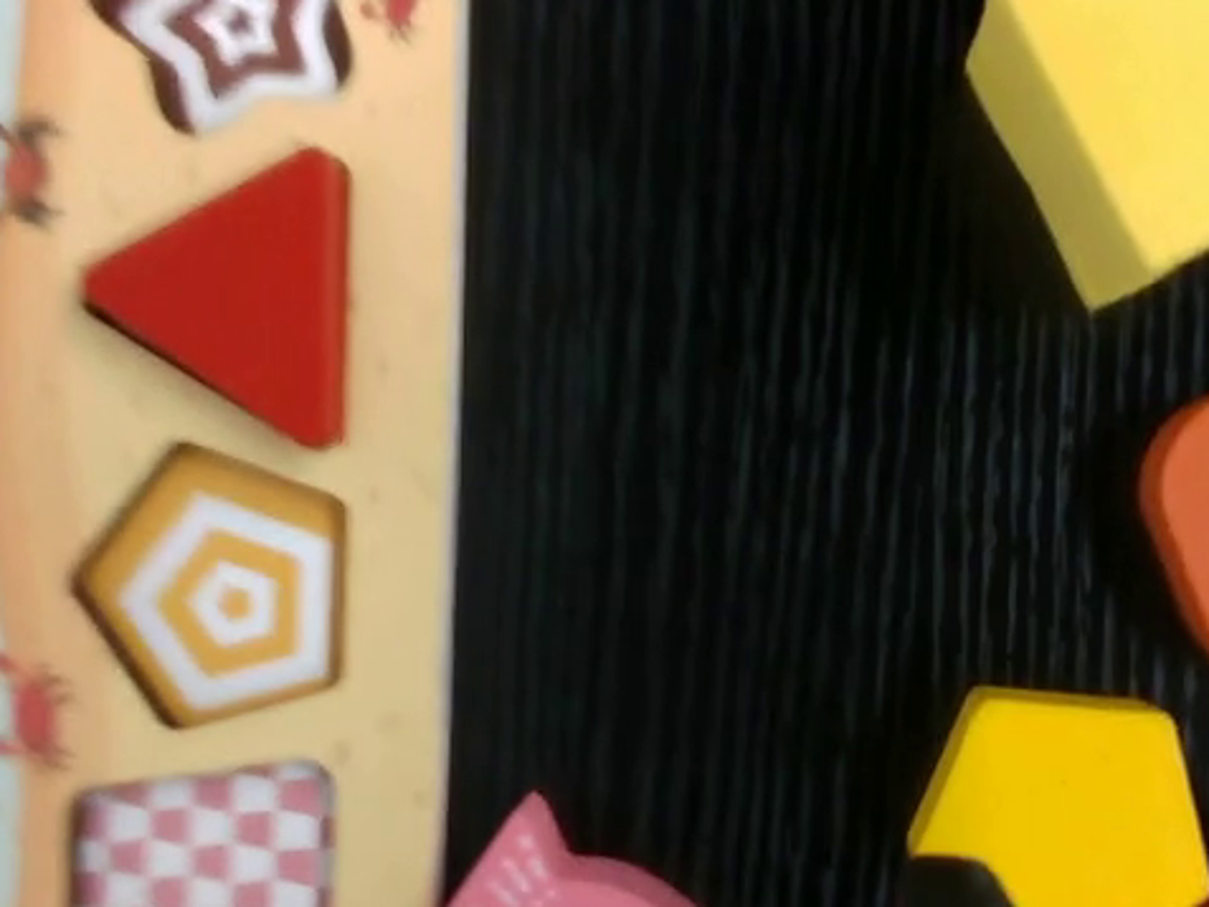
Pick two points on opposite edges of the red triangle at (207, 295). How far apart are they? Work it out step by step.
Real size ≈ 3.1 cm
Edge pixels: (84, 293), (345, 298)
Apparent size = √((345 − 84)² + (298 − 293)²) = 261 px
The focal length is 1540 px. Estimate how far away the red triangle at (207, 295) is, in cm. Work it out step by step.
Distance from the camera = focal length × real size / apparent size = 1540 × 3.1 / 261 = 18.3 cm
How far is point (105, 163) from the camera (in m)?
0.19
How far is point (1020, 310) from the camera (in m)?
0.18
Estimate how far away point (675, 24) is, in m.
0.19
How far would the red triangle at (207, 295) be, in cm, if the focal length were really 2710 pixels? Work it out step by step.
Distance from the camera = focal length × real size / apparent size = 2710 × 3.1 / 261 = 32.2 cm
